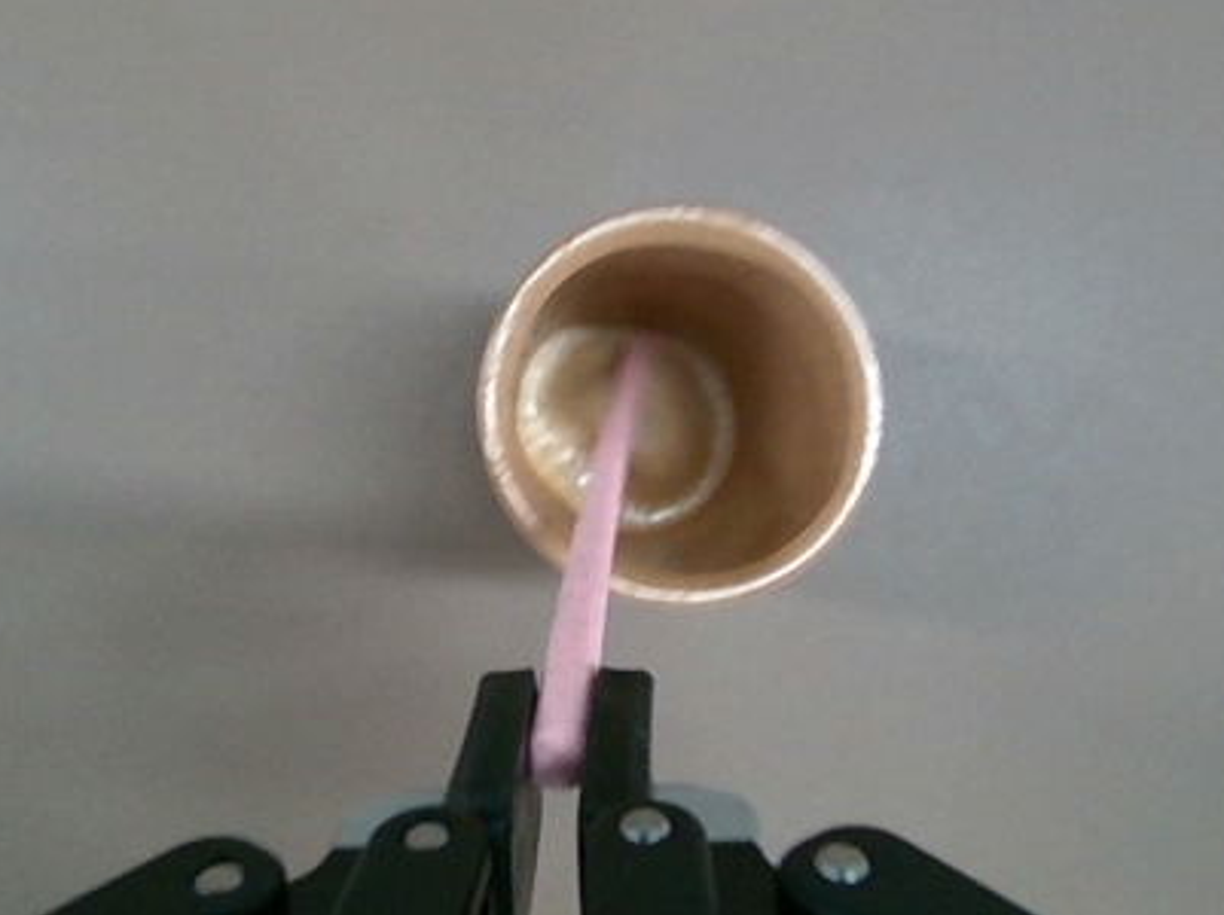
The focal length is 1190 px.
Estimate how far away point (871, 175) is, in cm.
36.3
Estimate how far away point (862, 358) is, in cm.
23.8
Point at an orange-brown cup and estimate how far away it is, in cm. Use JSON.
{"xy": [752, 455], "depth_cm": 30.0}
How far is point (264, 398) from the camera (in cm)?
34.3
